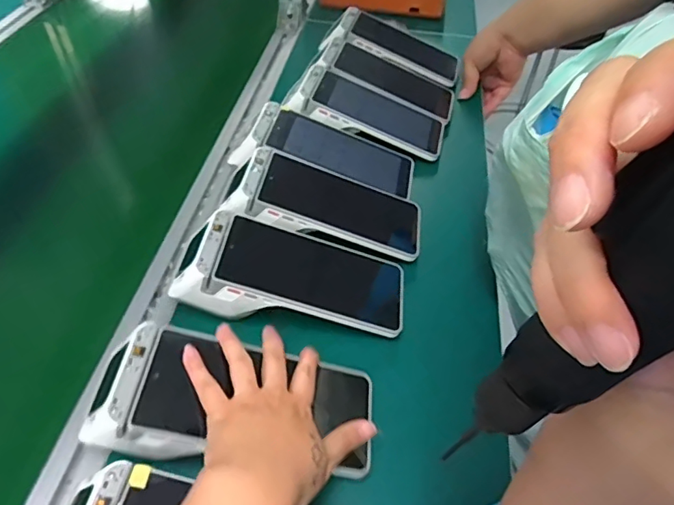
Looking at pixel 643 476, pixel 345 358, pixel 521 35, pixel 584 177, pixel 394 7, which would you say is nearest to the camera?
pixel 584 177

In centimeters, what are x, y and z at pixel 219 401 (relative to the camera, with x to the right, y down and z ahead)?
(-7.8, 9.9, 34.4)

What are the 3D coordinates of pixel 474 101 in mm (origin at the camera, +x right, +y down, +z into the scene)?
(193, -212, 722)

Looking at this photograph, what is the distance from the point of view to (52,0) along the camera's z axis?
907 millimetres

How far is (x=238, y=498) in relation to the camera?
10.00 inches

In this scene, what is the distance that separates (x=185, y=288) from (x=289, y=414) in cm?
15.7

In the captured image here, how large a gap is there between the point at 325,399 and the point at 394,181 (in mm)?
246

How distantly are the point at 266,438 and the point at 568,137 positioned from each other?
0.244m

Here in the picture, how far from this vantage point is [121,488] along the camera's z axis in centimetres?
30.5

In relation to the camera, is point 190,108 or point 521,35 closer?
point 521,35

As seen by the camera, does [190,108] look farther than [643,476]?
Yes

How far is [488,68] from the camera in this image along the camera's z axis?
718 mm

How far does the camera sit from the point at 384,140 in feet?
2.012

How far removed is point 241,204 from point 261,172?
0.042 m

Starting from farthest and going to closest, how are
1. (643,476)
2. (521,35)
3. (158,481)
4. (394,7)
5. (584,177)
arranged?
(394,7) → (521,35) → (158,481) → (643,476) → (584,177)

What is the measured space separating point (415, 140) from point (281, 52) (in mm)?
323

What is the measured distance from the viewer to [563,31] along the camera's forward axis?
62.4cm

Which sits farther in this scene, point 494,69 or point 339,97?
point 494,69

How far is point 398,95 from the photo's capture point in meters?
0.666

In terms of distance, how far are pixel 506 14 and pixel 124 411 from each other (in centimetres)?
63.5

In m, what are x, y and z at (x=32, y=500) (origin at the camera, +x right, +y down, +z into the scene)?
(-0.217, 0.177, 0.367)

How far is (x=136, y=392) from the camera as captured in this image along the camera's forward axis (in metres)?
0.345

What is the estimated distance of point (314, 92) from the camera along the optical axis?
2.010ft
